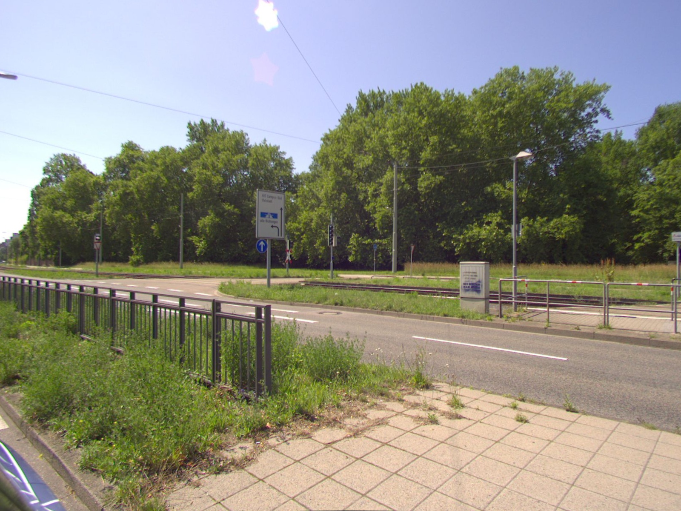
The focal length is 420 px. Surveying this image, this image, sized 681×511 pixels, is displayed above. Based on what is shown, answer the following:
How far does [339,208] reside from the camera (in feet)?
177

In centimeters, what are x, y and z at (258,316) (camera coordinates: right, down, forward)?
(-239, 172, 1247)

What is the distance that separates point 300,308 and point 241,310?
7.65 feet

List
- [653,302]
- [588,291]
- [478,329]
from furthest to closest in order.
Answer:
1. [588,291]
2. [653,302]
3. [478,329]

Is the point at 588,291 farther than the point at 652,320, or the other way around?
the point at 588,291

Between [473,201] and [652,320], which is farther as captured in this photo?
[473,201]

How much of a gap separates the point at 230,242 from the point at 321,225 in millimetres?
24968

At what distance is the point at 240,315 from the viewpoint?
12.6 meters

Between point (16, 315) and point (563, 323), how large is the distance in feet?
41.7

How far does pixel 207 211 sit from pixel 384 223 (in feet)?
117

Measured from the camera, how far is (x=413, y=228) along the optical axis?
152ft

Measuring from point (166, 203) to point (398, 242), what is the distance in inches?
1771

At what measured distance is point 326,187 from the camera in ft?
181

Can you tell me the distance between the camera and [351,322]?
1118cm

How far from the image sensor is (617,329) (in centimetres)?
942

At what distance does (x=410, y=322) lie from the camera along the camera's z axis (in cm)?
1172

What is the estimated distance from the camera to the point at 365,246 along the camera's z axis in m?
51.8

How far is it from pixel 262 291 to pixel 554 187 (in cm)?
3747

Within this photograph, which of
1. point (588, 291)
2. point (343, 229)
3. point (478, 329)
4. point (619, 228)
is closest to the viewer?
point (478, 329)

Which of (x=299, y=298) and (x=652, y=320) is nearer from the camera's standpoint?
(x=652, y=320)

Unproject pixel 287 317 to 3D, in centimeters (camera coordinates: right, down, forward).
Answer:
(-151, 174, 1225)

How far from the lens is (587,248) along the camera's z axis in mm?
43324

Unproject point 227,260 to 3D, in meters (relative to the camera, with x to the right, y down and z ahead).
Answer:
(-18.35, 0.81, 69.34)
